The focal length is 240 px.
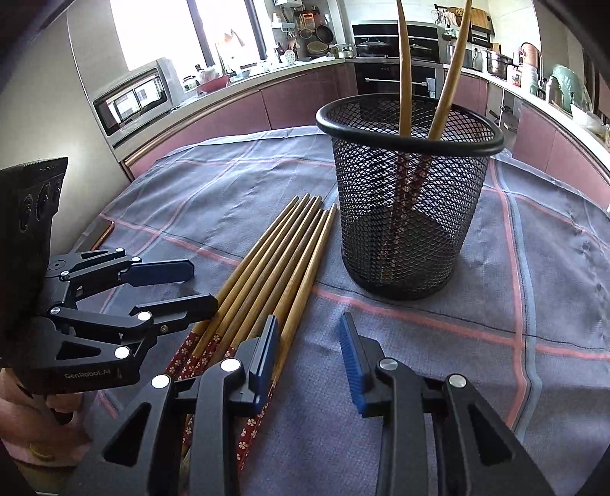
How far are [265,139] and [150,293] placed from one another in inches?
10.80

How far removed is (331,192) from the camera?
21.1cm

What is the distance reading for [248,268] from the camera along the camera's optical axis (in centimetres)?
16.5

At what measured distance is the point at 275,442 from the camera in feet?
0.304

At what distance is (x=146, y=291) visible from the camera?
0.176 metres

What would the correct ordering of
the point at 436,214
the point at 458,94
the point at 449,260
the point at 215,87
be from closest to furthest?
the point at 436,214 → the point at 449,260 → the point at 215,87 → the point at 458,94

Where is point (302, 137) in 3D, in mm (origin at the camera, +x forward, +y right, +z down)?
(292, -4, -176)

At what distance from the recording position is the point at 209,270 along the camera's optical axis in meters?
0.177

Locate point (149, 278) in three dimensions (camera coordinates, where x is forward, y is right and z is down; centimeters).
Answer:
(14.8, -11.8, 1.1)

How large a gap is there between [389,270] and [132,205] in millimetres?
398

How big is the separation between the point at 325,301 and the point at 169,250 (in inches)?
6.46

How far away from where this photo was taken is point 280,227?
0.188 meters

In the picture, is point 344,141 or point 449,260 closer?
point 344,141

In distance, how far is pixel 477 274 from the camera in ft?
0.420

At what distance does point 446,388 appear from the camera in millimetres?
60

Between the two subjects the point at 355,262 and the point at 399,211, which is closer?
the point at 399,211

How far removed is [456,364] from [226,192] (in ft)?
0.861
